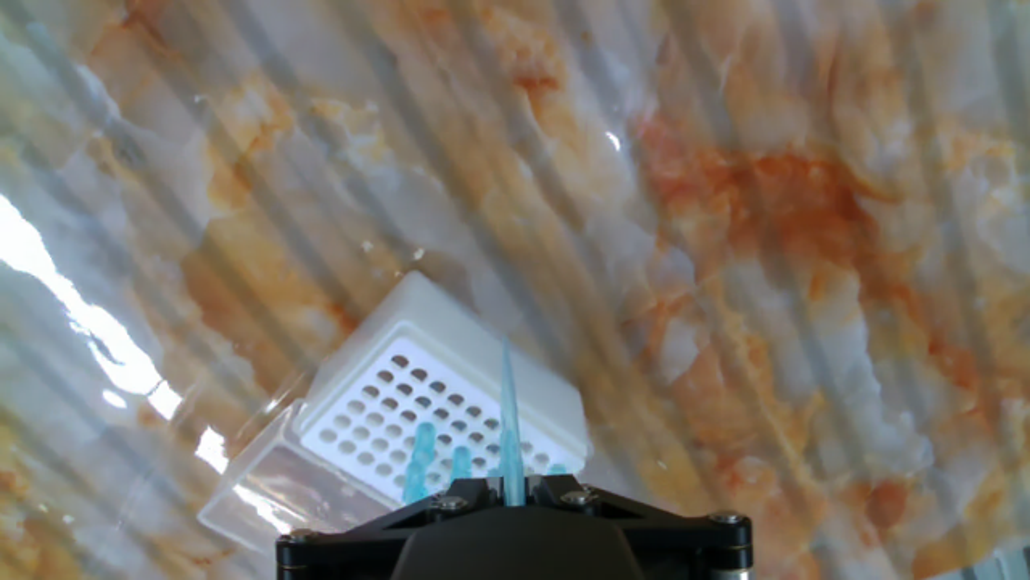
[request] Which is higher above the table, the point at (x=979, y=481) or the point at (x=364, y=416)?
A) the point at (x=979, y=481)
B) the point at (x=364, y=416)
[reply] B) the point at (x=364, y=416)
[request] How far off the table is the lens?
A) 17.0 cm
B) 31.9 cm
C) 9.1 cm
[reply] B) 31.9 cm
